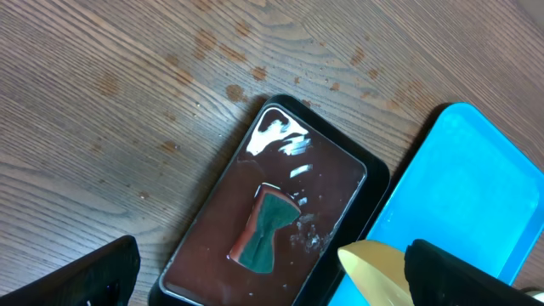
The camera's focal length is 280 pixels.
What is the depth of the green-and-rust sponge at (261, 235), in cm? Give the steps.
Actual span ≈ 9.5 cm
Edges: (246, 268), (281, 195)
Span in the image = √((281 − 246)² + (268 − 195)²) = 81 px
Distance = focal length × actual span ÷ span in the image = 280 × 9.5 ÷ 81 = 32.8 cm
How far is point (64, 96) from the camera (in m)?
0.27
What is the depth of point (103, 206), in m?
0.29
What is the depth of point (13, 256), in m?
0.27
